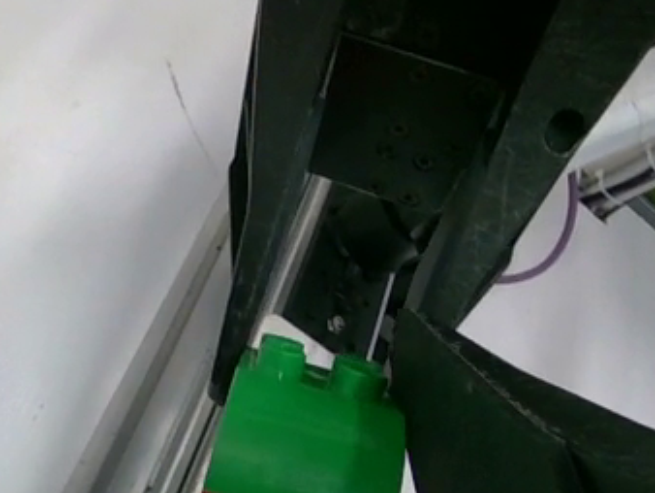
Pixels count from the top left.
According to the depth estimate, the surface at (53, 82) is 19.3 inches from the camera.
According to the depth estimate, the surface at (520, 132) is 6.3 inches from the camera.
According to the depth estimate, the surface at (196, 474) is 17.4 inches from the camera.
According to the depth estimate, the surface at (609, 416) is 3.9 inches from the camera.
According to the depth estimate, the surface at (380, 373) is 5.8 inches from the camera.
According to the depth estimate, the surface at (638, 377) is 30.4 inches from the camera.
